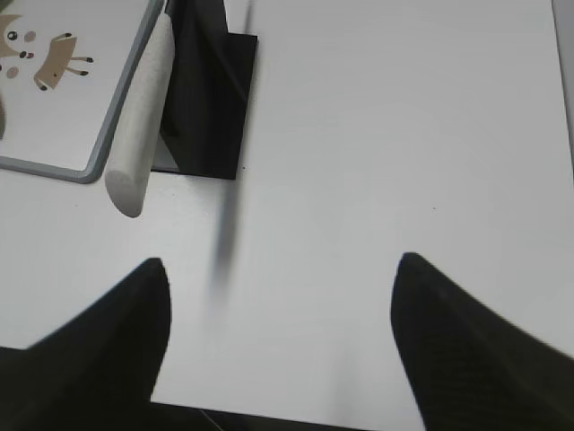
Which way, up or down in the wrist camera picture, should the jaws move so they point straight at the cutting board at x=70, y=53?
=> up
How far must I push the gripper forward so the fingertips line up with the cutting board? Answer in inches.
=> 13.9 inches
I need to center on the cutting board. Shift left or right?
=> left
